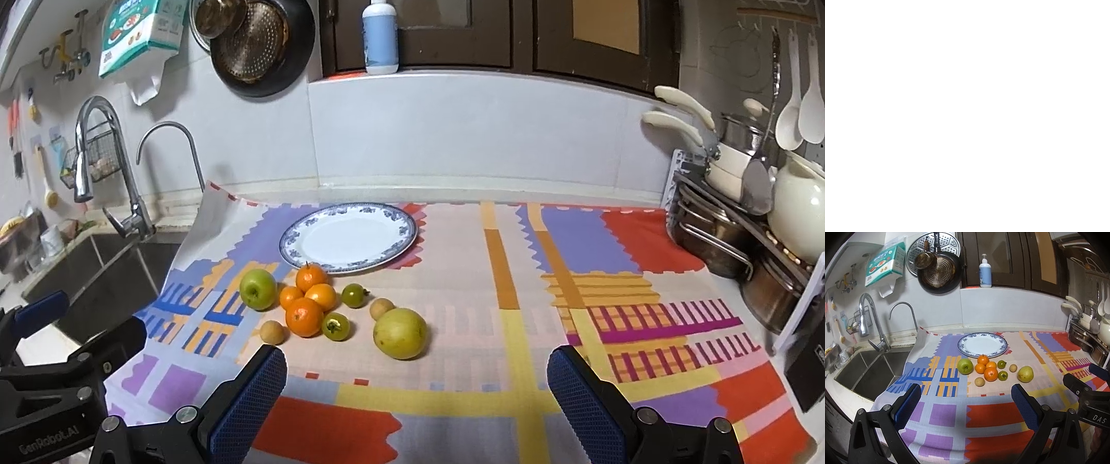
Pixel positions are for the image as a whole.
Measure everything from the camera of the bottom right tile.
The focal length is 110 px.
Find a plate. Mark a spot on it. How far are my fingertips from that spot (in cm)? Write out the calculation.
Where the fingertips would meet: pixel (965, 381), depth ≈ 13.1 cm
Plate: pixel (983, 344), depth ≈ 48.6 cm
Forward = object depth - fingertip depth = 48.6 - 13.1 = 35.5 cm
Right of the fingertips ≈ 7.5 cm
Down from the fingertips ≈ -7.3 cm
Total distance = √(forward² + right² + down²) = √(35.5² + 7.5² + (-7.3)²) = 37.0 cm
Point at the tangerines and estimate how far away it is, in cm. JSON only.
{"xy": [988, 370], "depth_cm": 30.3}
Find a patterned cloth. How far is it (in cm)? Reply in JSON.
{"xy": [985, 416], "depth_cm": 22.0}
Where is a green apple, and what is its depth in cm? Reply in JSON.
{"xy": [965, 366], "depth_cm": 32.4}
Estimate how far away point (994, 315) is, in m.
0.53
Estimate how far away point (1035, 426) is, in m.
0.05
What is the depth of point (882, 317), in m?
0.54
